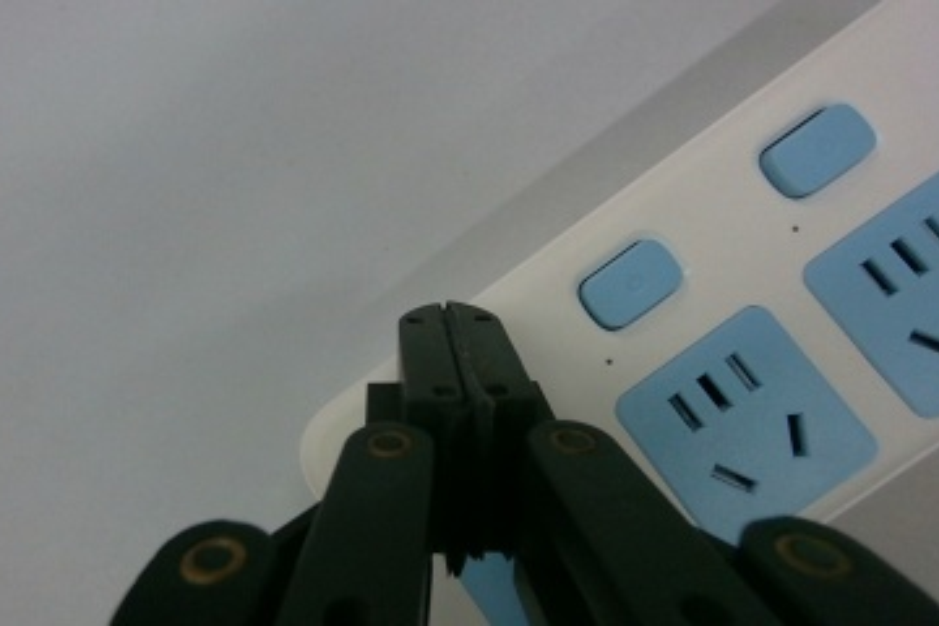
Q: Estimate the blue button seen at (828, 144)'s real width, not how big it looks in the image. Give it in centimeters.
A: Roughly 1.2 centimeters
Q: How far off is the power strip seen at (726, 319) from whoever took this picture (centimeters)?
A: Roughly 10.5 centimeters
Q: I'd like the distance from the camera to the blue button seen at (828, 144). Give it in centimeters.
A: Roughly 10.4 centimeters
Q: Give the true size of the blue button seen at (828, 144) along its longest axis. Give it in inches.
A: Roughly 0.8 inches
